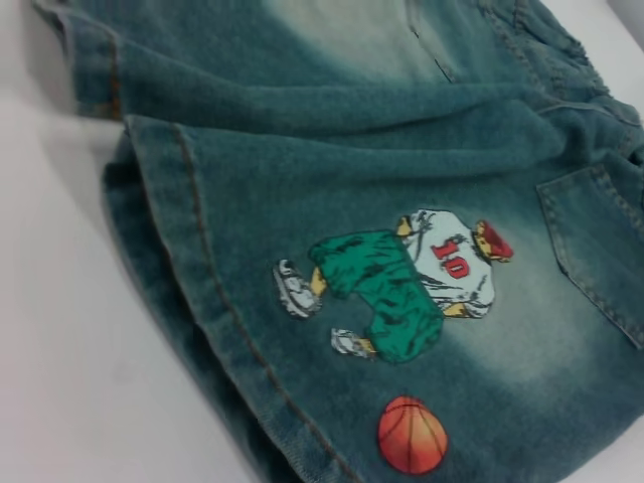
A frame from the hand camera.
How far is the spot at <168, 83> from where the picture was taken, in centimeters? The camera is 22.1 cm from the spot at <168, 83>.
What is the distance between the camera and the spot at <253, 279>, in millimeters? The depth is 216 mm.
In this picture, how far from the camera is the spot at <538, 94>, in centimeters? It's 38.6 cm away.
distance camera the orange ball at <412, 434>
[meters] The depth is 0.224 m.
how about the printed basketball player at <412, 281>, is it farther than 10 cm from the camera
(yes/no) yes
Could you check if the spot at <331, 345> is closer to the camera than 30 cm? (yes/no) yes
